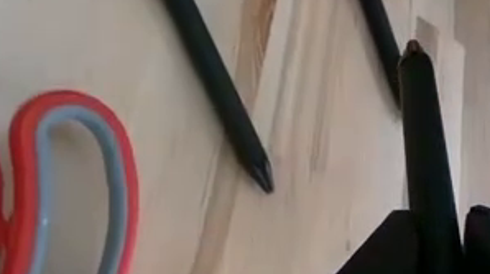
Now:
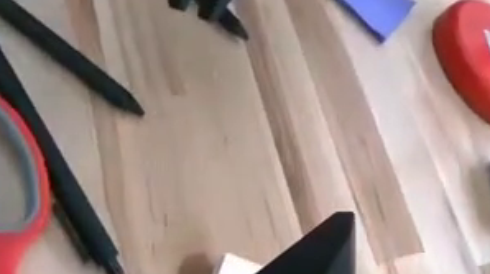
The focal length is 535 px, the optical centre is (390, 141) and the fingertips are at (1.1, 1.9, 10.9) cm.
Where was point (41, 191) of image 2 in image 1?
out of view
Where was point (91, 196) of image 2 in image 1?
out of view
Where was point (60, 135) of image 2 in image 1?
[167, 188]
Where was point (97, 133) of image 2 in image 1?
[210, 199]
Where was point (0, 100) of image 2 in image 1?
[120, 133]
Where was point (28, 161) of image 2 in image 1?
[119, 233]
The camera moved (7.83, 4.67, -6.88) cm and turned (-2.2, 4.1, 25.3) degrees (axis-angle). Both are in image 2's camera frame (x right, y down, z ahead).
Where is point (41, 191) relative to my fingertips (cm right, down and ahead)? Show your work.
Same point in image 1: out of view, so can't triangulate
Estimated depth ≈ 22.2 cm
Right of the camera = (x − centre x) × depth ÷ focal length = (41 − 390) × 22.2 ÷ 535 = -14.5 cm
Down from the camera = (y − centre y) × depth ÷ focal length = (191 − 141) × 22.2 ÷ 535 = 2.1 cm
Offset = (right, down, depth) − fingertips = (-14.5, 2.1, 22.2) − (1.1, 1.9, 10.9) = (-15.6, 0.2, 11.3) cm
If I closed now, would that point be between the fingertips? no
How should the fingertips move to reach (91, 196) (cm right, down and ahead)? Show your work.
Same point in image 1: out of view, so can't triangulate
Estimated depth ≈ 24.4 cm
Right of the camera ≈ -13.8 cm
Down from the camera ≈ 2.5 cm
Offset = (right, down, depth) − fingertips = (-13.8, 2.5, 24.4) − (1.1, 1.9, 10.9) = (-14.9, 0.6, 13.5) cm
If I closed now, would that point be between the fingertips? no
